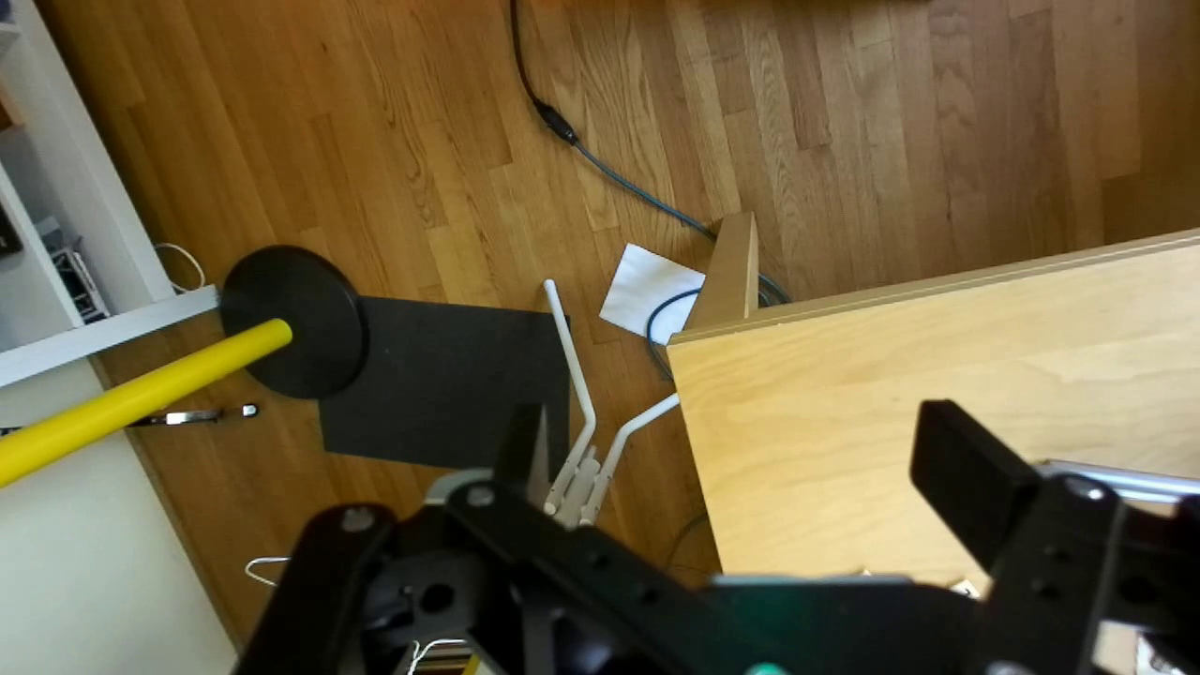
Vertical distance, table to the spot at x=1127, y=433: 0 millimetres.
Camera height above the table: 541 millimetres.
